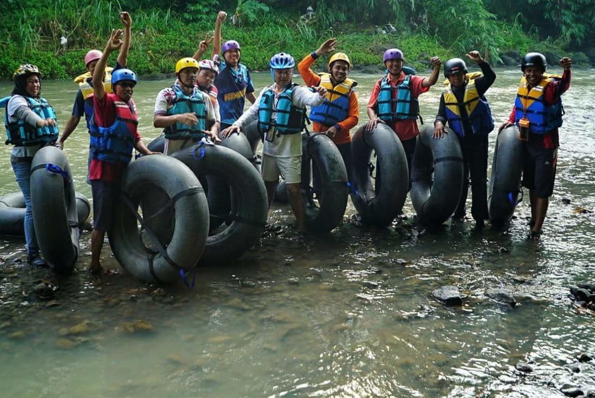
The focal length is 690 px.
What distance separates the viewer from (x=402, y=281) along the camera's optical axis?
5.63 m

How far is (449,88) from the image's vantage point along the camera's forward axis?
6939 mm

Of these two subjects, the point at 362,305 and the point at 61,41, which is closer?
the point at 362,305

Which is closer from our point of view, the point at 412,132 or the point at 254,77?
the point at 412,132

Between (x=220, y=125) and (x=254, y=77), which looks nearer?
(x=220, y=125)

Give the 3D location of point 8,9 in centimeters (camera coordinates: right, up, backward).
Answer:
(-857, 560, -2007)

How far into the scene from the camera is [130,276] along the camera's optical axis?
561 centimetres

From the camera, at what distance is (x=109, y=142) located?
17.9 feet

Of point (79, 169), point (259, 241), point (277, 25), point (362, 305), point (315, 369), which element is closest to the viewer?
point (315, 369)

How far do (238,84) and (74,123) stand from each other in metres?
2.22

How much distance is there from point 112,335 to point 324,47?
362 cm

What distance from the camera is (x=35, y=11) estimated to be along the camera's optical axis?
65.5ft

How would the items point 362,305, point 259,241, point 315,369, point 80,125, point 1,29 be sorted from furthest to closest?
point 1,29 → point 80,125 → point 259,241 → point 362,305 → point 315,369

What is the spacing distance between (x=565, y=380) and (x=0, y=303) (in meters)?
3.88

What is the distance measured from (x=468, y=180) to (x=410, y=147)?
2.27ft

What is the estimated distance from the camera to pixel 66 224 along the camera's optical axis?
5483 millimetres

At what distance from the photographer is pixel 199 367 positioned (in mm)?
4292

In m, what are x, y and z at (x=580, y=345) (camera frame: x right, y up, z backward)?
(1.81, -0.93, -4.54)

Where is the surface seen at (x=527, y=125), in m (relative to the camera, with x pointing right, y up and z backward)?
(2.19, 0.70, -6.67)

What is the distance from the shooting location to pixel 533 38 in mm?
29990

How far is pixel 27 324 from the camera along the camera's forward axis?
15.7ft

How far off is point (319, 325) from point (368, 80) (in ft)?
53.5

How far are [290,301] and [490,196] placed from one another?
278 cm
